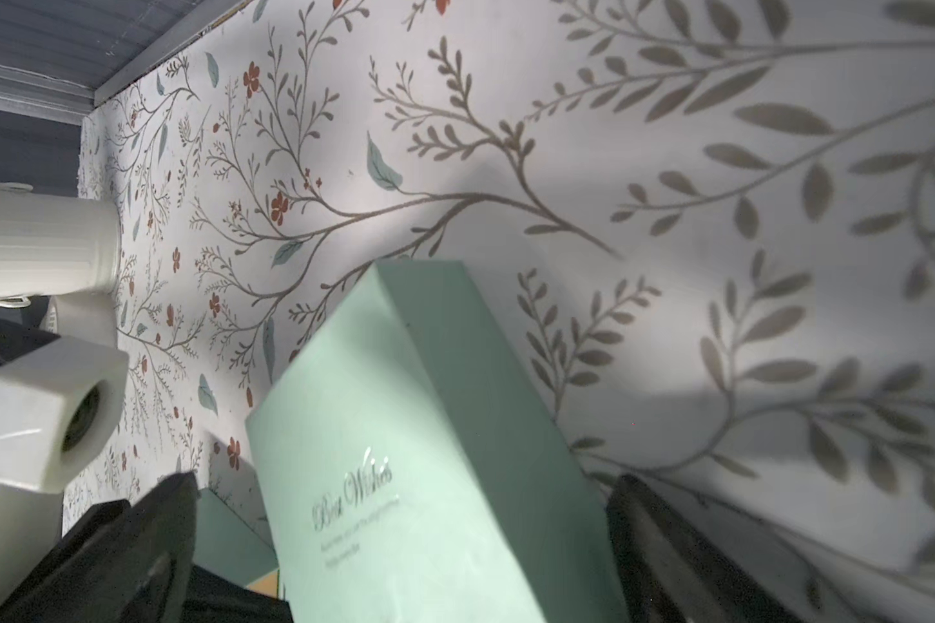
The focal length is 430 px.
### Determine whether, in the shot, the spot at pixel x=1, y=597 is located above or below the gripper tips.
below

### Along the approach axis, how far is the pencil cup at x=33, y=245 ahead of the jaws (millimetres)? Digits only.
274

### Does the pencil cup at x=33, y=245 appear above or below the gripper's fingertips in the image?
above

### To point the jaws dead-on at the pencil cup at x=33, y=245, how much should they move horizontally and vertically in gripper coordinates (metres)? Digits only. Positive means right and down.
-0.325, 0.074

